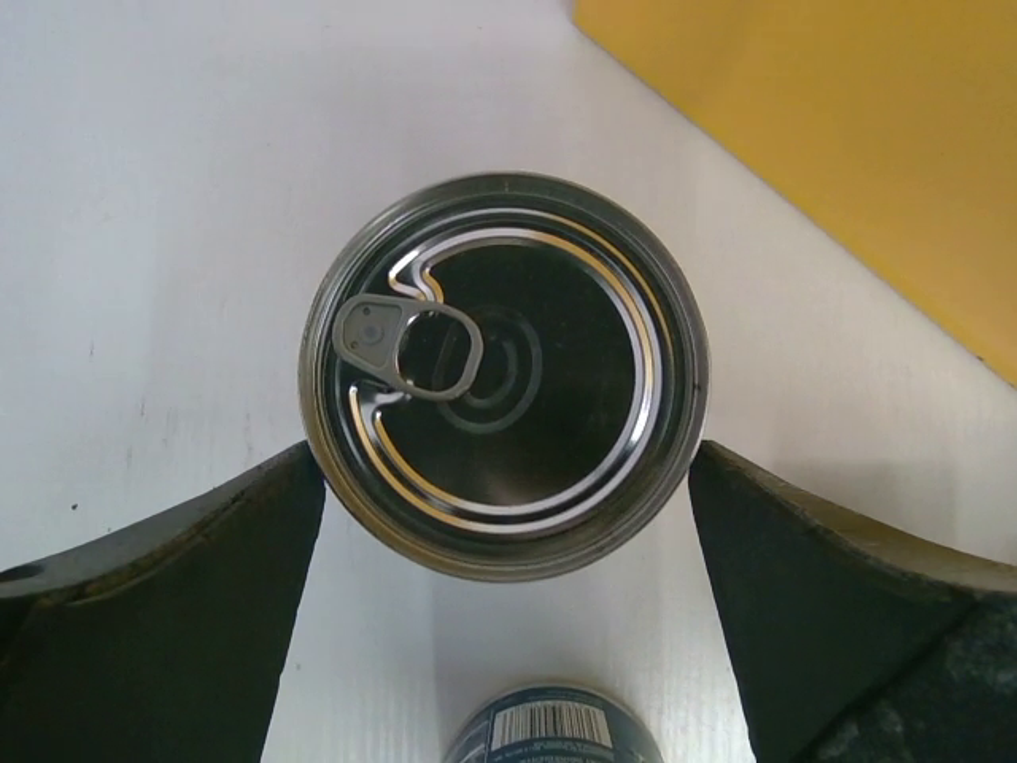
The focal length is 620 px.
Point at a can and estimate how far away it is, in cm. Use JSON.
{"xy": [506, 364], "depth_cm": 13.4}
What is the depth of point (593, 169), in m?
0.25
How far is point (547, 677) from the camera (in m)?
0.23
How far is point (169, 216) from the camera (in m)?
0.25
